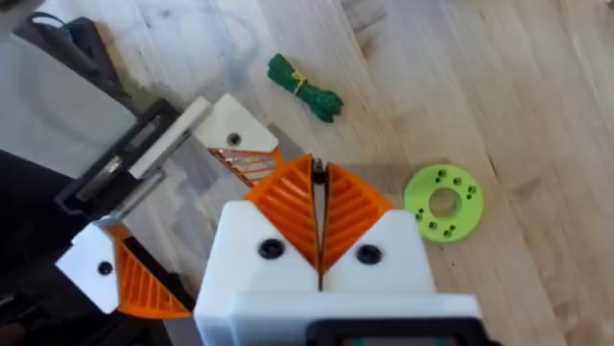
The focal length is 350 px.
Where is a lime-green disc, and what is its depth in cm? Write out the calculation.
Location: (444, 230)
Edges: (424, 168), (466, 235)
Apparent size = √((466 - 424)² + (235 - 168)²) = 79 px
Physical size ≈ 9.2 cm
Distance = focal length · physical size / apparent size = 350 · 9.2 / 79 = 40.8 cm
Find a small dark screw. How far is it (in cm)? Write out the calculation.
Location: (271, 249)
Edges: (259, 248), (284, 248)
Apparent size = 284 - 259 = 25 px
Physical size ≈ 1.0 cm
Distance = focal length · physical size / apparent size = 350 · 1.0 / 25 = 14.0 cm
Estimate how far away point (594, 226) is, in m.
0.42
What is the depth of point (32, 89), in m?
0.19
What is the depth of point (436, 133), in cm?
42.8
